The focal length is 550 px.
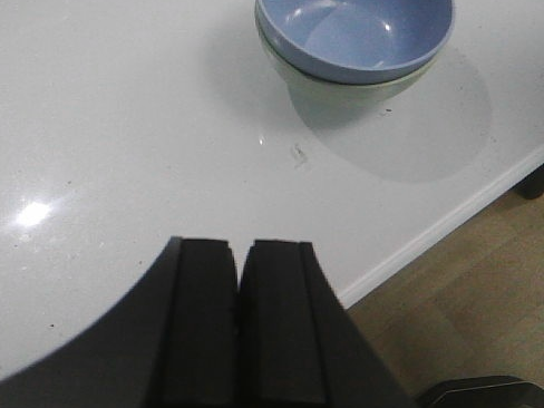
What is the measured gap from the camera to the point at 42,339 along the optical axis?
328mm

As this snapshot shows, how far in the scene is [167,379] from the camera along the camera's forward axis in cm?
7.7

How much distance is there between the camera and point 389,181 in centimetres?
37.6

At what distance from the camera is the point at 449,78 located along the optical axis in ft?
1.354

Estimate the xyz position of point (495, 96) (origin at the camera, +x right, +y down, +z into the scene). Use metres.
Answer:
(0.163, -0.079, 0.406)

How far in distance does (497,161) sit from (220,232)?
19.5 centimetres

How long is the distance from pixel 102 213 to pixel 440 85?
0.262 meters

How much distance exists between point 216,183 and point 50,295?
12.6 centimetres

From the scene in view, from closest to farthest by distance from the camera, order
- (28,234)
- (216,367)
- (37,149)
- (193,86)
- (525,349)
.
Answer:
(216,367)
(28,234)
(37,149)
(193,86)
(525,349)

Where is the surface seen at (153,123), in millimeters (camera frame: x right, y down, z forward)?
(-87, -59, 392)

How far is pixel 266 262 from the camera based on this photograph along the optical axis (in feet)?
0.355

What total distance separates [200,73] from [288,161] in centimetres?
10.2

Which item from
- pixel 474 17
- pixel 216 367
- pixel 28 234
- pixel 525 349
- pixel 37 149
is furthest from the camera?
pixel 525 349

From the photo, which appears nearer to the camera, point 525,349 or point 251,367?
point 251,367

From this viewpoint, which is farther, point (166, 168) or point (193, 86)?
point (193, 86)

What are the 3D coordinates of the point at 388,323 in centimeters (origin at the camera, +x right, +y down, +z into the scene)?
(22.2, 22.7, 109.1)

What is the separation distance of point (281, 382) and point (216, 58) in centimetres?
37.0

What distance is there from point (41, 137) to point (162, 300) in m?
0.336

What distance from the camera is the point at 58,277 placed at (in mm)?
344

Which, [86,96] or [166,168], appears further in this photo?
[86,96]

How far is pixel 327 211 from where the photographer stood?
1.200ft

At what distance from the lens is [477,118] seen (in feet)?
1.306

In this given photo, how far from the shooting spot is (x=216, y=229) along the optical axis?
359mm
